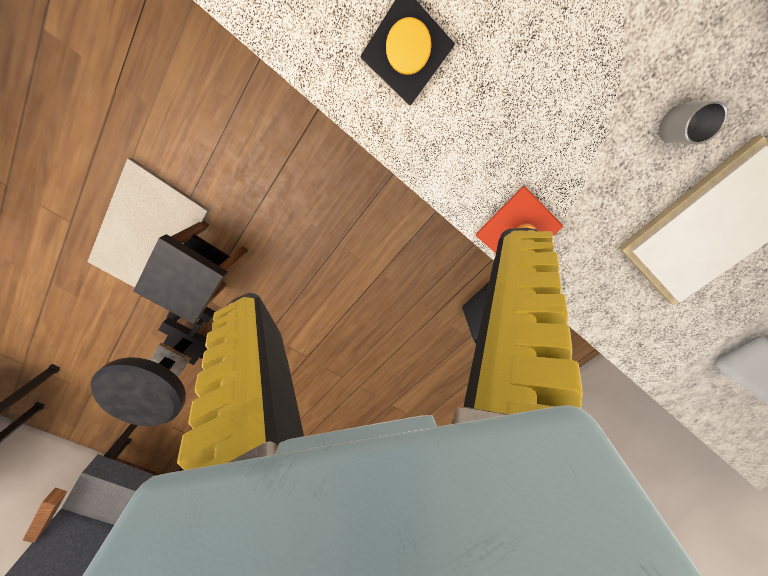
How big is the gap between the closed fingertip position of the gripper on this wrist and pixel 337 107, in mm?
515

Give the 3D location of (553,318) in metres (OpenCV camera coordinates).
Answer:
(0.044, 0.008, 0.078)

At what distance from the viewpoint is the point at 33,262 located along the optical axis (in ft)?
5.371

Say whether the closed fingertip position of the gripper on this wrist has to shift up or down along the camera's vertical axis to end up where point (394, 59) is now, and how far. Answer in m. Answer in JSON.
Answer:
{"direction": "up", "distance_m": 0.357}

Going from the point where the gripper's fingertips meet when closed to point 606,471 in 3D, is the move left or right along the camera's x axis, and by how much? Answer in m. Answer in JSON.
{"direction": "right", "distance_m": 0.029}

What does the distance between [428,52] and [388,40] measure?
0.209 feet

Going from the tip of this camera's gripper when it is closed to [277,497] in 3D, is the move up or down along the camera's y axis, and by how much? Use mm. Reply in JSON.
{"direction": "down", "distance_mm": 31}

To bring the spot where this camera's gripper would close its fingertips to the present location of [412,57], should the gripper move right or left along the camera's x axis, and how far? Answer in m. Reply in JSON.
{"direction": "right", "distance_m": 0.046}

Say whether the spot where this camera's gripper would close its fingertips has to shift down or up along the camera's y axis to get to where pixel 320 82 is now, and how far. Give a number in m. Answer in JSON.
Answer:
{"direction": "up", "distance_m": 0.351}

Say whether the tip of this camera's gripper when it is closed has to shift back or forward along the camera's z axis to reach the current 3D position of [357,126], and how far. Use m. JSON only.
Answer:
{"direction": "forward", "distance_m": 0.410}

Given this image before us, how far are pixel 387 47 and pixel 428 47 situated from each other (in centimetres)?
6.3

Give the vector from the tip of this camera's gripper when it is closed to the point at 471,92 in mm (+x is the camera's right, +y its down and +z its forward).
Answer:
(153, -339, 387)

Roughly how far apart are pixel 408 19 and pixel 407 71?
6.3cm

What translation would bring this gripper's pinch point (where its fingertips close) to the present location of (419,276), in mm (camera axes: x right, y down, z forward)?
(199, -64, 1550)

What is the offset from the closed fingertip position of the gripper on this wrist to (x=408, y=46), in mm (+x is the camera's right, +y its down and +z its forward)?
(39, -371, 326)

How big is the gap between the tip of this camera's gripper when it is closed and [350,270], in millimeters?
1544

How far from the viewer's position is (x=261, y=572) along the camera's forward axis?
0.038m

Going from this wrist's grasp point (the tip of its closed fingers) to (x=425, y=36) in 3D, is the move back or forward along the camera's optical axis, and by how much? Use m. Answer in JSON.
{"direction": "forward", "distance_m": 0.321}

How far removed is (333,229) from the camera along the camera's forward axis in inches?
61.50

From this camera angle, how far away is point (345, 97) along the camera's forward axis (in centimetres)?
52.9
